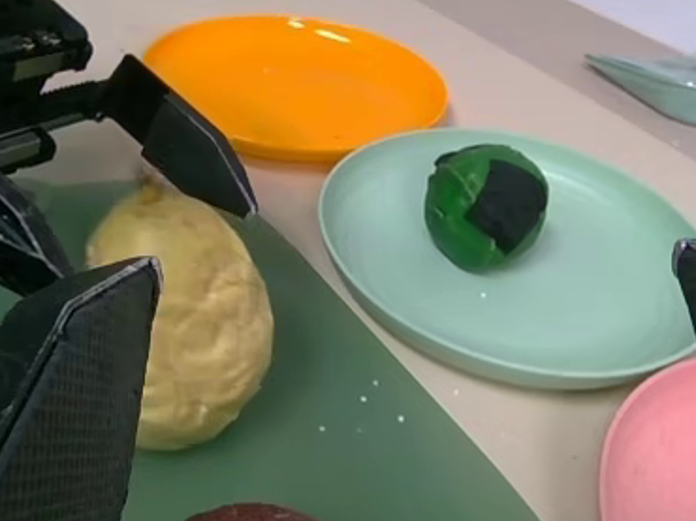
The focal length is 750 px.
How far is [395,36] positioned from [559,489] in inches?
17.33

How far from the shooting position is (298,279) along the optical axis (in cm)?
33.1

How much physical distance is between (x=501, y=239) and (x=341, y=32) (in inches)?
10.47

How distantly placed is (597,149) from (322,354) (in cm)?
28.4

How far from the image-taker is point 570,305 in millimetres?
340

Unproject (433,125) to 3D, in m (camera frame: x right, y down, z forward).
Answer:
(0.053, -0.085, 0.462)

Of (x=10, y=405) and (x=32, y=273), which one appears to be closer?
(x=10, y=405)

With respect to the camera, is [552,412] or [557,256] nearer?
[552,412]

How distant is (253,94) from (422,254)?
184 mm

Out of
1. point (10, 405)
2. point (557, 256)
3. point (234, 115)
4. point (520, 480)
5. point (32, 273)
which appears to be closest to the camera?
point (10, 405)

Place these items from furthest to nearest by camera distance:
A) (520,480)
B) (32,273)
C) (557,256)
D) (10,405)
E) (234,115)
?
(234,115) > (557,256) > (520,480) > (32,273) > (10,405)

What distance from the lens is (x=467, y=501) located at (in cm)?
25.0

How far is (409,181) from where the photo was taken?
1.329 feet

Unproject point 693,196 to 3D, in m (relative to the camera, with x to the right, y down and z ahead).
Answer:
(0.213, -0.040, 0.458)

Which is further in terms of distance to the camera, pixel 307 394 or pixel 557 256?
pixel 557 256

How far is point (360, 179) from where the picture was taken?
392 millimetres

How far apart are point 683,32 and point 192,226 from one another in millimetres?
633

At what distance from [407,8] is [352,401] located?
1.604 feet

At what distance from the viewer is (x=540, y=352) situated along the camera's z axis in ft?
1.015

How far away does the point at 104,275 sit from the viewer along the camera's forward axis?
87 millimetres

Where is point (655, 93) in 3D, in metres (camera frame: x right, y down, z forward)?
(0.234, -0.128, 0.562)

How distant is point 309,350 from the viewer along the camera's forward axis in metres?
0.296

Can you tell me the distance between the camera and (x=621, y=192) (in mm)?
412
